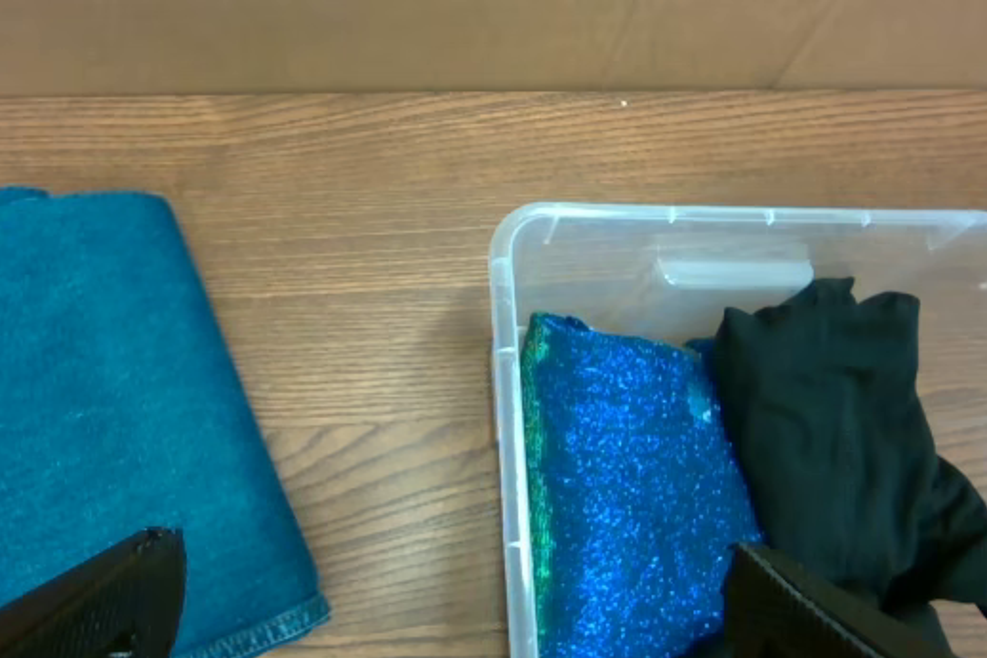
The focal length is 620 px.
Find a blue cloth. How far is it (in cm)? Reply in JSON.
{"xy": [50, 430], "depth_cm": 31.9}
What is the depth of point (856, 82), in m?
0.503
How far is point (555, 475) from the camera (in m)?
0.335
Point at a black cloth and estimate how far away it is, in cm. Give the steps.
Pixel: (871, 512)
Edge pixels: (757, 513), (933, 451)
Size in pixels = sqrt((933 - 757)**2 + (513 - 451)**2) = 187 px
Real size ~ 9.9 cm
Depth = focal length * real size / size in pixels = 620 * 9.9 / 187 = 32.8 cm
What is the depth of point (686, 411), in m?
0.340
